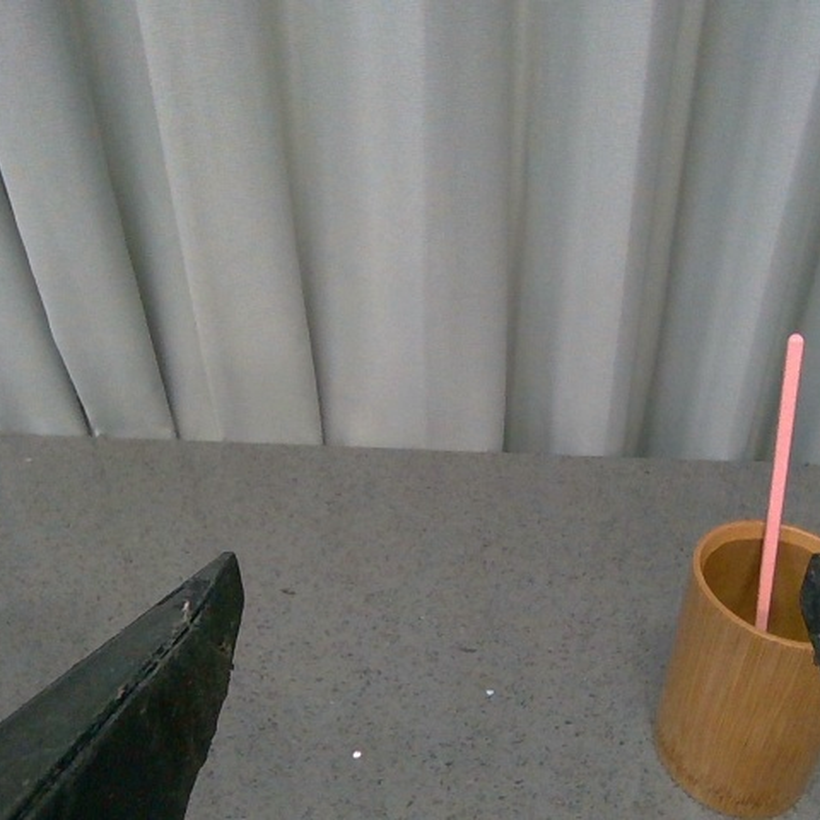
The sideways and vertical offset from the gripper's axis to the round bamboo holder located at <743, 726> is 126 millimetres right and 210 millimetres down.
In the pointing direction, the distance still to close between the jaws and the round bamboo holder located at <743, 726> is 123 millimetres.
